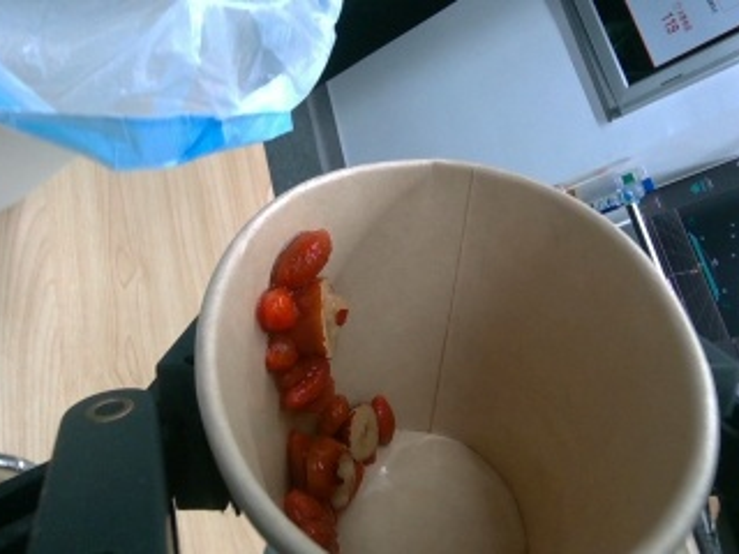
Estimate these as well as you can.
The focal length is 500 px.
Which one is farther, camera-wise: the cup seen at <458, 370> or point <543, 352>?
cup seen at <458, 370>
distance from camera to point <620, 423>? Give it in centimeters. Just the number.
8
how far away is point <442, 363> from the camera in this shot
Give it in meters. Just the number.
0.14
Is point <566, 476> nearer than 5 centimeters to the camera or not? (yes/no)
No
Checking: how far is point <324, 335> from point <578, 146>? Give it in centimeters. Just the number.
143
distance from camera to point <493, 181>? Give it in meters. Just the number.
0.10
